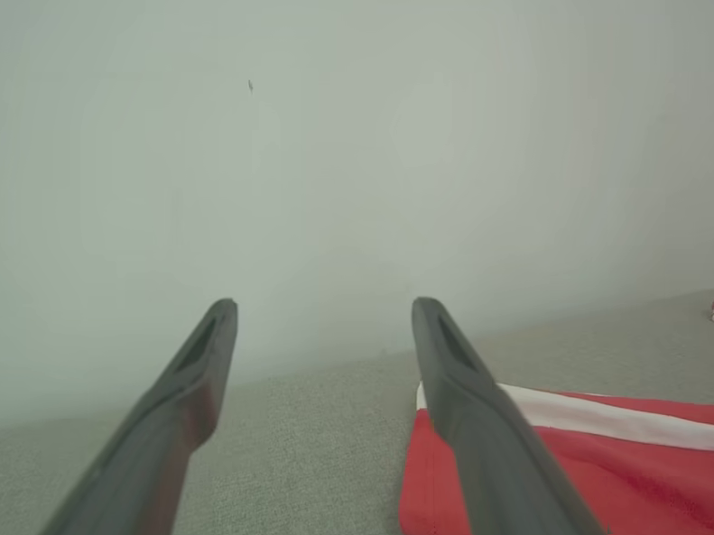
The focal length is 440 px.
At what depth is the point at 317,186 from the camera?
489mm

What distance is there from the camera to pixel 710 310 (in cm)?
53.2

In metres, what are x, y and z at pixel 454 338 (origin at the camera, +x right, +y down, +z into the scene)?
(0.020, 0.015, 0.095)

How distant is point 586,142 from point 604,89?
6.8 cm

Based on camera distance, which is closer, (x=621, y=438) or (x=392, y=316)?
(x=621, y=438)

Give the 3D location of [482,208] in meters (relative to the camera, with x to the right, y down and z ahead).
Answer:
(0.159, -0.074, 0.580)

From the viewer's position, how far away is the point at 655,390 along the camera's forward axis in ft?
1.240

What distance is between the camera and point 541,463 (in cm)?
6.7

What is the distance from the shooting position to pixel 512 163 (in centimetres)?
57.1

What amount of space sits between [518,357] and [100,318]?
0.431 metres

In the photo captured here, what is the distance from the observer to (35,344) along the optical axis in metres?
0.434

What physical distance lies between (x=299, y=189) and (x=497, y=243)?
11.20 inches

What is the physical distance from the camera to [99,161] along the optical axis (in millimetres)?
402

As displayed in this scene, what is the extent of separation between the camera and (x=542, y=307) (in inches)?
26.57

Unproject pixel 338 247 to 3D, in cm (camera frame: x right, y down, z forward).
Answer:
(-2.2, -2.3, 52.5)

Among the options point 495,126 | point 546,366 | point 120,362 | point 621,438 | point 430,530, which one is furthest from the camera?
point 495,126

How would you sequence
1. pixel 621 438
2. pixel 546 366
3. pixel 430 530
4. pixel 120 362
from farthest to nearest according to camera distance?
pixel 120 362, pixel 546 366, pixel 621 438, pixel 430 530

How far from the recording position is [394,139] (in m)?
0.503

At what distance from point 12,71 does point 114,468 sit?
1.457ft

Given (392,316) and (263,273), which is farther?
(392,316)

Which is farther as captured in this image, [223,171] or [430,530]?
[223,171]

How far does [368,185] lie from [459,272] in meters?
0.182

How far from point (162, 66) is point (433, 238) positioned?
1.183 ft
